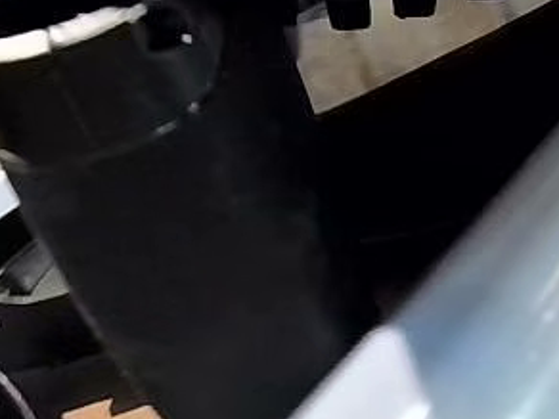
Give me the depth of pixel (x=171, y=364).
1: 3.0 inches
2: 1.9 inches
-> 1
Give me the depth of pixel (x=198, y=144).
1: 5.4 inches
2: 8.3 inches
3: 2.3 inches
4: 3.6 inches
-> 3
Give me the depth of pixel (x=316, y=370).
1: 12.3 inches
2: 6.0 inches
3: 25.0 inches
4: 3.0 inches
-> 4
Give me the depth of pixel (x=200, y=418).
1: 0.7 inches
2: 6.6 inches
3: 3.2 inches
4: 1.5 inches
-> 3
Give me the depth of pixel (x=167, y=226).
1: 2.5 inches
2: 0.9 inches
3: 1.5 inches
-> 1
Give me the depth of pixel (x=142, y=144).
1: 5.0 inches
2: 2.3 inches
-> 2
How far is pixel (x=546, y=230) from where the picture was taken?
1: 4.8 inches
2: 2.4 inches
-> 2
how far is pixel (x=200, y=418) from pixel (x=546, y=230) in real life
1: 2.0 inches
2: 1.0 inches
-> 1
